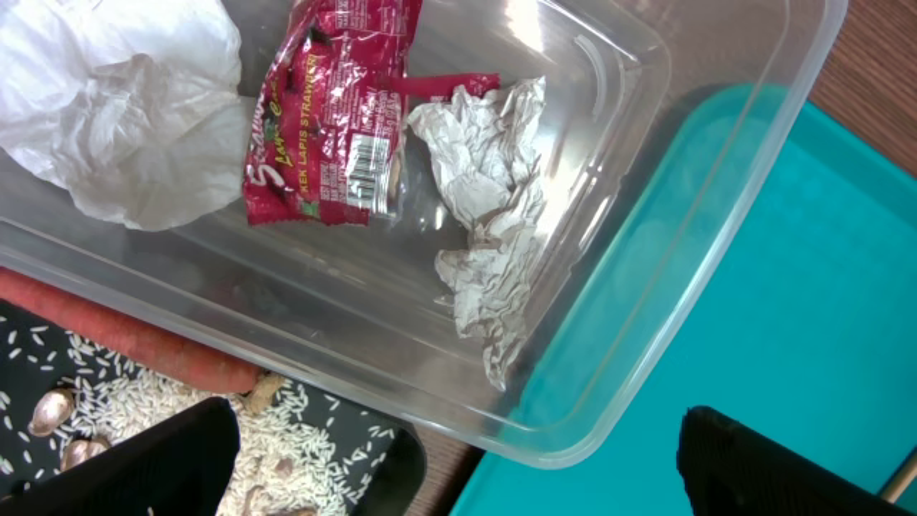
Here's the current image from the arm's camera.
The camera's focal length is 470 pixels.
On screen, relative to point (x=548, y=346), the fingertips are lower.
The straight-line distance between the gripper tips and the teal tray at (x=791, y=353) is 28.0 cm.
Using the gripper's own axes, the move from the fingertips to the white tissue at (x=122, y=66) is 11.6 cm to the left, 6.2 cm up and 10.1 cm forward.
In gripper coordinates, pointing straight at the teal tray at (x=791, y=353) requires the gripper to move down.
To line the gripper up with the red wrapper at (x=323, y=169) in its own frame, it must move 1.8 cm up.
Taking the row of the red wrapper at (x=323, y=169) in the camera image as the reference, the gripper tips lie below it.
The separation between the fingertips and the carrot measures 16.8 cm.
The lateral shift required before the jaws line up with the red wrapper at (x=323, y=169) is 5.9 cm to the left.
